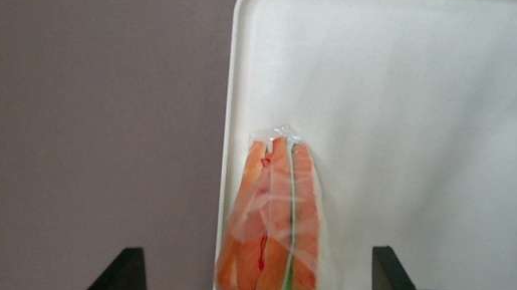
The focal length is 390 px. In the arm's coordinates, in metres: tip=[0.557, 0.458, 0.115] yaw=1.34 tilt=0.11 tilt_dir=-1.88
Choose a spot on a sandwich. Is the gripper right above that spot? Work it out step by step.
Sandwich: at (274, 234)
Where the gripper would land: (282, 197)
Gap right in the image: about -0.003 m
Gap up in the image: about -0.015 m
Image right, in the arm's axes = (cos(yaw), sin(yaw)) = (cos(1.34), sin(1.34)) = (0.229, 0.973)
Image up, in the arm's axes = (-sin(yaw), cos(yaw)) = (-0.973, 0.229)
Move = gap right * image right + gap up * image up = -0.003 * (0.229, 0.973) + (-0.015) * (-0.973, 0.229) = (0.014, -0.006) m
Goal = tip + move = (0.557, 0.458) + (0.014, -0.006) = (0.571, 0.452) m
Length of the move = sqrt(0.014^2 + (-0.006)^2) = 0.015 m
Lined up (within 0.02 m)? 0.015 < 0.02, so yes
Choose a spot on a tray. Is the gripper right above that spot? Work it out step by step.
Tray: at (432, 128)
Where the gripper would land: (282, 197)
Gap right in the image: about 0.093 m
Gap up in the image: about 0.031 m
Image right, in the arm's axes = (cos(yaw), sin(yaw)) = (cos(1.34), sin(1.34)) = (0.229, 0.973)
Image up, in the arm's axes = (-sin(yaw), cos(yaw)) = (-0.973, 0.229)
Move = gap right * image right + gap up * image up = 0.093 * (0.229, 0.973) + 0.031 * (-0.973, 0.229) = (-0.009, 0.098) m
Goal = tip + move = (0.557, 0.458) + (-0.009, 0.098) = (0.548, 0.556) m
Length of the move = sqrt((-0.009)^2 + 0.098^2) = 0.098 m
Lined up (within 0.02 m)? 0.098 >= 0.02, so no
